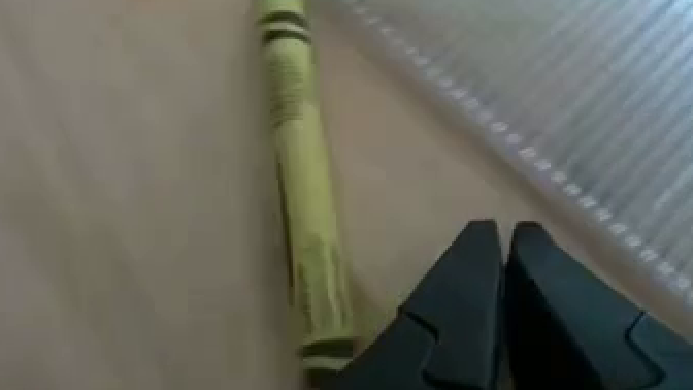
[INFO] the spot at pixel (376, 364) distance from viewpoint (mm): 65
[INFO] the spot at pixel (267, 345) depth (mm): 106
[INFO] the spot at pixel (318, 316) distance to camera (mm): 101
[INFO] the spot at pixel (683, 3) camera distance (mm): 125
